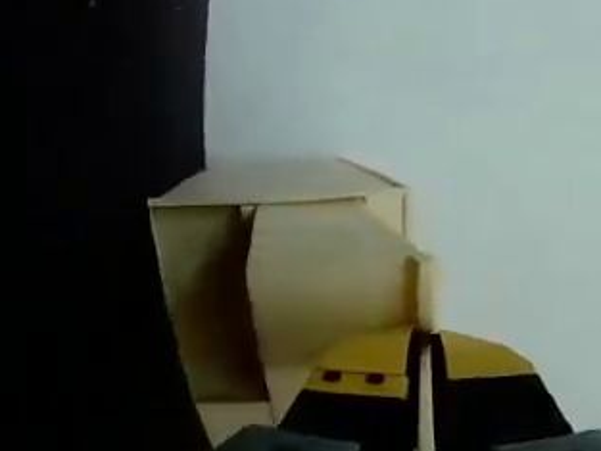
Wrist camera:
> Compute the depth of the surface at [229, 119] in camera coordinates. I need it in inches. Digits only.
13.4
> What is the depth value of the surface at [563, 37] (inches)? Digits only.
13.3
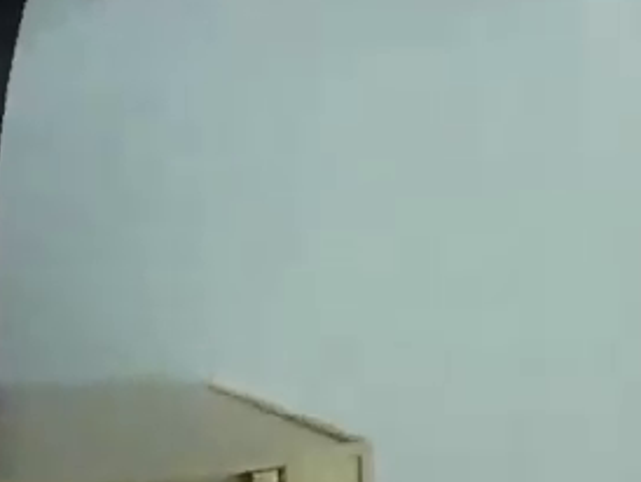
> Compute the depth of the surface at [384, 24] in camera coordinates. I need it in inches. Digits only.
17.8
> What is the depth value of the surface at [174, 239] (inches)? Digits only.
12.9
